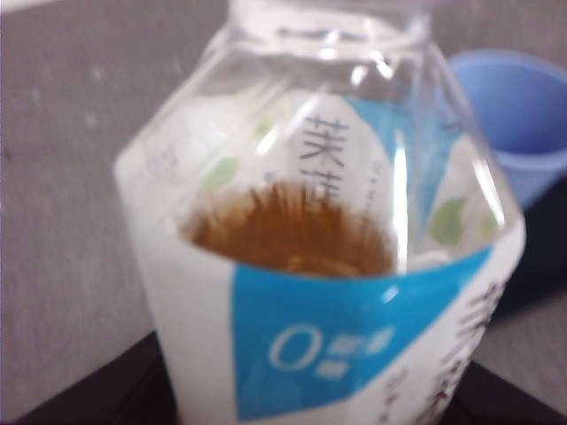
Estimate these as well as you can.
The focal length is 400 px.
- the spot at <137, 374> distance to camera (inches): 3.2
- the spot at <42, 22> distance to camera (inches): 18.8
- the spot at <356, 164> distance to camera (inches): 10.1
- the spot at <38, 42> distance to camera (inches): 17.9
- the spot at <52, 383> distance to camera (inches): 9.9
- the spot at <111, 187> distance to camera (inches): 13.1
